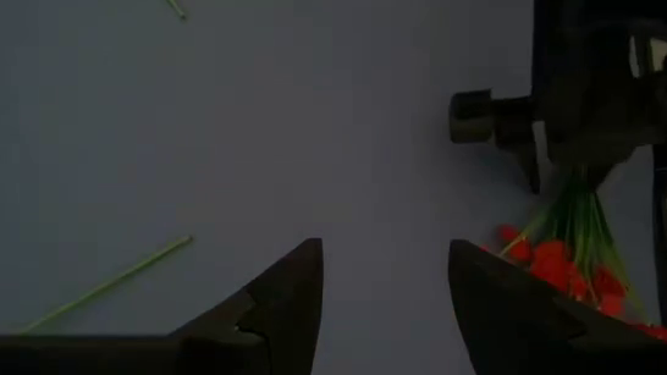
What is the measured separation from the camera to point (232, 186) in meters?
0.339

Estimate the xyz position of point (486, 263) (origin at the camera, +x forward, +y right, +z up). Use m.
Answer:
(0.088, 0.035, -0.017)

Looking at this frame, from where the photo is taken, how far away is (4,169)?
0.327 metres

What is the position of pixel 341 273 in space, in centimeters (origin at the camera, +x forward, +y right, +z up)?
(32.9, 0.7, -7.1)

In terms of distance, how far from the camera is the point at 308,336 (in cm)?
8.4

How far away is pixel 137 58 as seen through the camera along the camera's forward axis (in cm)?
35.9

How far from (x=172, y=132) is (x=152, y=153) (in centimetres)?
2.4

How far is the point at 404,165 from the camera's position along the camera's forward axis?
1.166 ft

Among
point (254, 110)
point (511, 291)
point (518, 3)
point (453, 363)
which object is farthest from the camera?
point (518, 3)

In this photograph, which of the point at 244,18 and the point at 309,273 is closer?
the point at 309,273

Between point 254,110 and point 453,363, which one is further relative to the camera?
point 254,110

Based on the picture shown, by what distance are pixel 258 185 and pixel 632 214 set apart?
353mm

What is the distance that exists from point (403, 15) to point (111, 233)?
1.086 feet

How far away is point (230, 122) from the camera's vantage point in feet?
1.154

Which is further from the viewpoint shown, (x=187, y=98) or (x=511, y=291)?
(x=187, y=98)

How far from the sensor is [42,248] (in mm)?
315

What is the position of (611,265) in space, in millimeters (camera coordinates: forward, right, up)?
(338, 249, -70)

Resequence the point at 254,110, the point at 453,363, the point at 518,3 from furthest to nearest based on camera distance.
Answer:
1. the point at 518,3
2. the point at 254,110
3. the point at 453,363

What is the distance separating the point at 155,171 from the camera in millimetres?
336

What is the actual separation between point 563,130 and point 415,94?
0.156 m

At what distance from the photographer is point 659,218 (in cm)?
36.3

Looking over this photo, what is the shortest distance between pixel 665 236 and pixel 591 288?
126mm
